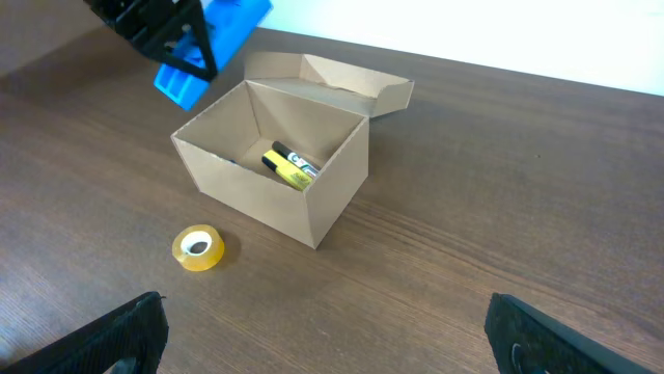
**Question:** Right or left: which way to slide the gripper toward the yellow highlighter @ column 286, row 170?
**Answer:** left

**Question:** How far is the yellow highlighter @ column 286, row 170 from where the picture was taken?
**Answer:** 18 inches

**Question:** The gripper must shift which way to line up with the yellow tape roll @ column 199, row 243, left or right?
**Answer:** left

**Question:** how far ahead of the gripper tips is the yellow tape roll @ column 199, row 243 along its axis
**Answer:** 10 inches

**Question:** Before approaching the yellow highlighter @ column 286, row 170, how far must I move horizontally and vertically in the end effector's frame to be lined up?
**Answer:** 2 inches left and 4 inches down

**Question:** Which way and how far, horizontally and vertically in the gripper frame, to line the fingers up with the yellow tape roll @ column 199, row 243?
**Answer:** 6 inches left and 6 inches down

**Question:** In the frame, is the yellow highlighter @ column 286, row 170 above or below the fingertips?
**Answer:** above

